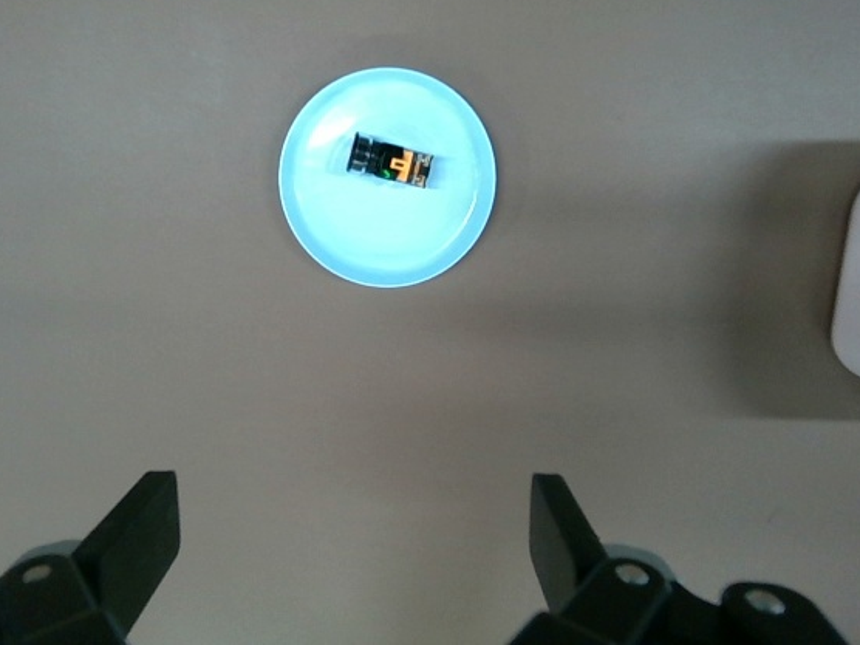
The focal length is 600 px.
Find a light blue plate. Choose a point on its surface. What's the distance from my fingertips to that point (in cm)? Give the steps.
Where the fingertips would meet: pixel (354, 507), depth ≈ 16.4 cm
Light blue plate: pixel (375, 231), depth ≈ 53.3 cm
Ahead = object depth - fingertip depth = 53.3 - 16.4 = 36.9 cm
Right of the fingertips ≈ -0.4 cm
Down from the fingertips ≈ -10.6 cm
Distance = √(ahead² + right² + down²) = √(36.9² + (-0.4)² + (-10.6)²) = 38.4 cm
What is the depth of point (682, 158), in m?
0.520
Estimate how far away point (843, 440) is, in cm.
57.1
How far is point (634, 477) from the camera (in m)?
0.585
